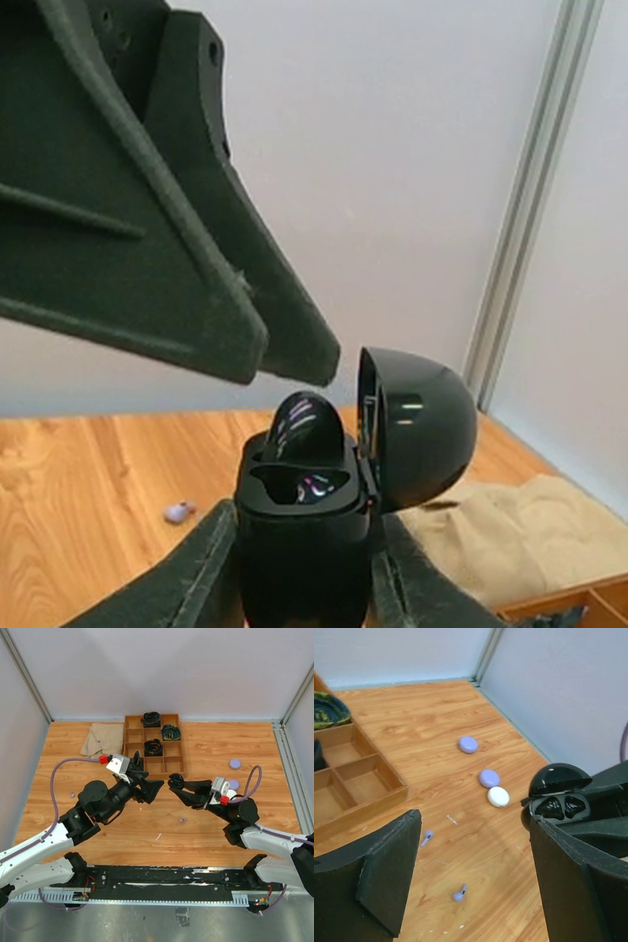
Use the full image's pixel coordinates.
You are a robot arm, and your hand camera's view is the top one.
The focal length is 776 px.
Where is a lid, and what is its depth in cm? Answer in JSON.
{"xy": [416, 426], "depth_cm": 11.3}
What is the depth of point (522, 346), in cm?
92.7
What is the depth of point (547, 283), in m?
0.885
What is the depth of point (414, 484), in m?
0.115
